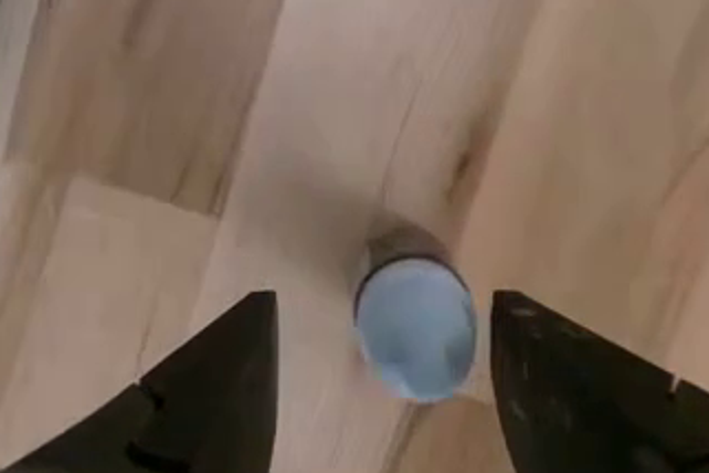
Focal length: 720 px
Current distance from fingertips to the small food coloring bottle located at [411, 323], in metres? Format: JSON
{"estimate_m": 0.008}
